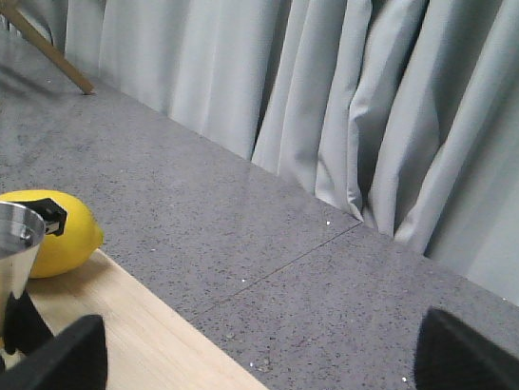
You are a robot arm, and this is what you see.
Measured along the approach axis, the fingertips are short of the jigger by 10.6 cm.
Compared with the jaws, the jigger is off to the left.
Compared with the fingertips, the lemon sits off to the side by 14.5 cm left.
